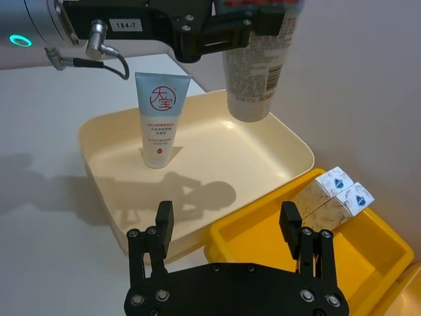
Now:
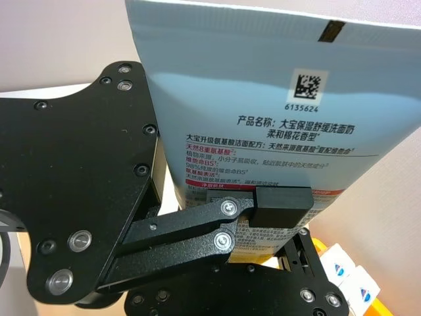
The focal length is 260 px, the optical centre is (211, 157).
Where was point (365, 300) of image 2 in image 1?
[360, 204]
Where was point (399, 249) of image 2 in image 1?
[390, 163]
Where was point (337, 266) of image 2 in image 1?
[337, 181]
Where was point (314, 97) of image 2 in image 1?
out of view
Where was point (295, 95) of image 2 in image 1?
out of view
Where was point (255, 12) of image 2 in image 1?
out of view
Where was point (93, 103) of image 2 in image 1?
out of view
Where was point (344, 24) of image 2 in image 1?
out of view
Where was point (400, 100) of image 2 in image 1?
out of view
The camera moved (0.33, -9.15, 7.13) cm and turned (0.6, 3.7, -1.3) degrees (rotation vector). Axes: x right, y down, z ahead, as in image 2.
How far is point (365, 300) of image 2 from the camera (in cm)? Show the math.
Match in image 1: (360, 204)
Lens distortion: small
Corrected for the turn = (360, 204) rotated by (-0.6, -3.7, 1.3) degrees = (338, 208)
Shift in y = 208 - 300 = -92 px
Pixels from centre = 208 - 157 = 51 px
Depth = (focal length * move down - pixels from centre * move ahead) / shift = (260 * (-9.15) - 51 * 7.13) / (-92) = (-2379 - 363.63) / (-92) = -2742.63 / (-92) = 29.8 cm
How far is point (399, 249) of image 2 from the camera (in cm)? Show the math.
Match in image 1: (390, 163)
Lens distortion: small
Corrected for the turn = (390, 163) rotated by (-0.6, -3.7, 1.3) degrees = (366, 169)
Shift in y = 169 - 249 = -80 px
Pixels from centre = 169 - 157 = 12 px
Depth = (focal length * move down - pixels from centre * move ahead) / shift = (260 * (-9.15) - 12 * 7.13) / (-80) = (-2379 - 85.56) / (-80) = -2464.56 / (-80) = 30.8 cm
